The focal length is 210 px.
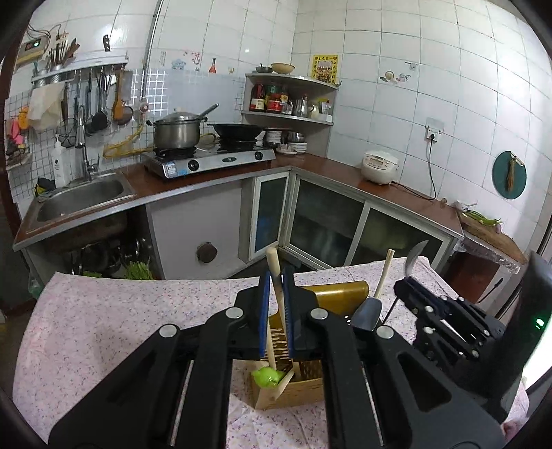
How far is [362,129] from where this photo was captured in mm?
1494

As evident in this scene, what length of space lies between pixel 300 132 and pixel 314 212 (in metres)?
0.87

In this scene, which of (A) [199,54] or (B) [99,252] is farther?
(A) [199,54]

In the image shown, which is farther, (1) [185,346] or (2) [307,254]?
(2) [307,254]

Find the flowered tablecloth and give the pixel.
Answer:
(103, 317)

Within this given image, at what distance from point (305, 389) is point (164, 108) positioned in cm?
145.1

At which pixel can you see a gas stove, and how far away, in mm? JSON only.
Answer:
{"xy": [210, 160], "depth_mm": 958}

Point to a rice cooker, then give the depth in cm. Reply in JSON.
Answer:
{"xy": [379, 168], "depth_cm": 117.3}

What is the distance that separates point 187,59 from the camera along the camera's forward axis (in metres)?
1.01

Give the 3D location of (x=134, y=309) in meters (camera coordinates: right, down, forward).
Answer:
(-0.258, 0.162, 0.300)

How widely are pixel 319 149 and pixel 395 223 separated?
1035 millimetres

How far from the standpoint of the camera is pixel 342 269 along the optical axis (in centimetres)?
49.4

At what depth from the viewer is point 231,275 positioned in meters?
1.34

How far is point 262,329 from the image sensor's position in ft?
0.25

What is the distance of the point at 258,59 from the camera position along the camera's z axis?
4.629ft

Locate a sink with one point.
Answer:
[79, 197]

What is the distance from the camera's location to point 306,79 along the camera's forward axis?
1.34 m

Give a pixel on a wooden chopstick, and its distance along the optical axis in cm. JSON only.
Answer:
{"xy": [273, 262], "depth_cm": 12.7}

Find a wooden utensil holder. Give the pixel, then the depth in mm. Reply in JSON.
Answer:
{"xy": [340, 293], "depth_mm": 214}

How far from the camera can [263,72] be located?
137.2 centimetres

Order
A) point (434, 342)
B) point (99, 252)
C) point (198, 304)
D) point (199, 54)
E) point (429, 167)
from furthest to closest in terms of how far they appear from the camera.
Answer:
point (429, 167) > point (199, 54) > point (99, 252) > point (198, 304) > point (434, 342)

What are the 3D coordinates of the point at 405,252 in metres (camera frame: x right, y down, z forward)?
(0.735, 0.180, 1.037)

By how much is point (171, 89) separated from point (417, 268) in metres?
1.54
